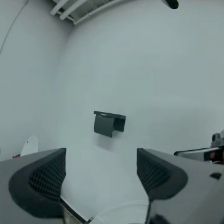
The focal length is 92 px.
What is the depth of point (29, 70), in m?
1.007
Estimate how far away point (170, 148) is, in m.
0.384
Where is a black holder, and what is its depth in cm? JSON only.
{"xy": [109, 123], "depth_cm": 50.1}
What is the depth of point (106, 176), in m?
0.530
